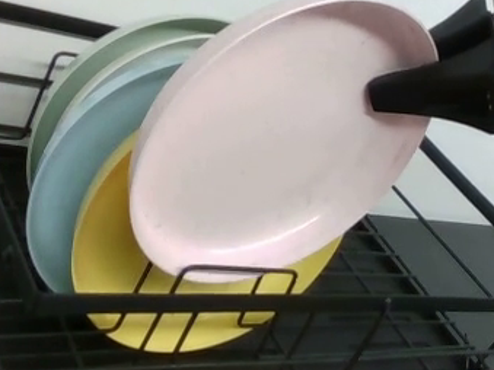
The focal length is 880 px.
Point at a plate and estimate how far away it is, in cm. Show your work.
Location: (264, 152)
Endpoints: (153, 260), (401, 12)
Span in the image = √((401 - 153)² + (260 - 12)²) = 351 px
Physical span ≈ 19.1 cm
Distance from the camera = focal length · physical span / span in the image = 880 · 19.1 / 351 = 47.9 cm
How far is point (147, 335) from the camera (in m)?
0.528
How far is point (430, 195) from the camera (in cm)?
102.0
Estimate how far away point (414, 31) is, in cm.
47.1
